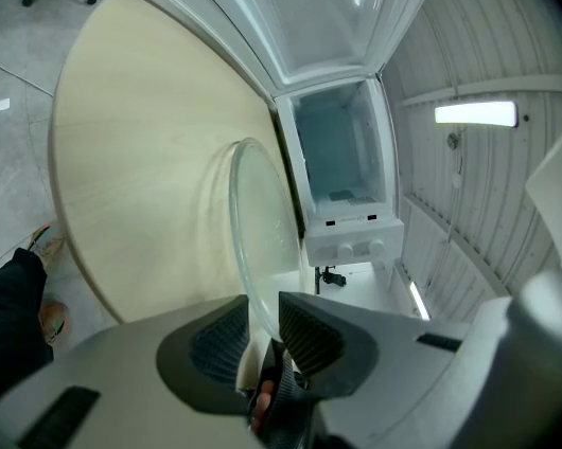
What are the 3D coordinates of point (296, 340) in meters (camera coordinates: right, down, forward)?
(0.010, 0.070, 0.086)

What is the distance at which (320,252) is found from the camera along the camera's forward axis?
0.397 metres

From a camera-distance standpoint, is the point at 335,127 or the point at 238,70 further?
the point at 335,127

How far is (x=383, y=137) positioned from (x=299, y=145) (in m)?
0.185

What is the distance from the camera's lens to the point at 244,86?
19.5 centimetres

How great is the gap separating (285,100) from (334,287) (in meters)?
5.318

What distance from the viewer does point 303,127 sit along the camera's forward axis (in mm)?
521

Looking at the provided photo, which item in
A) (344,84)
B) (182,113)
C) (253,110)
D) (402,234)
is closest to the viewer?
(182,113)

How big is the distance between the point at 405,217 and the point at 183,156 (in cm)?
428.6

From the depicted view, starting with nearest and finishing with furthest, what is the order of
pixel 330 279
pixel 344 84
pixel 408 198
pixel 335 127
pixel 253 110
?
pixel 253 110 < pixel 344 84 < pixel 335 127 < pixel 408 198 < pixel 330 279

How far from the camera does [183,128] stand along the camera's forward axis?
88 mm

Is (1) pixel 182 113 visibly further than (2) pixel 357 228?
No

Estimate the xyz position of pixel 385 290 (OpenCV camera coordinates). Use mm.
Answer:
(3021, 1918, 4116)

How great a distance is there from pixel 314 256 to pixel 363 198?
204mm

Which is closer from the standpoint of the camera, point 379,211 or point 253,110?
point 253,110

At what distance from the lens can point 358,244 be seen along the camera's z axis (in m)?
0.366

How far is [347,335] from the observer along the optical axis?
5.7cm

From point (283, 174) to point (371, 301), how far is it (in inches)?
201.12

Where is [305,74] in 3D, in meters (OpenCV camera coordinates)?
(0.054, -0.277, 0.229)

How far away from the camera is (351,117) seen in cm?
45.7

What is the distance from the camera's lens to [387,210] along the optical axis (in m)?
0.352

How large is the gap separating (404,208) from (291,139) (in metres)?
3.937

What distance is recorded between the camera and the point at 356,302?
426.6 cm
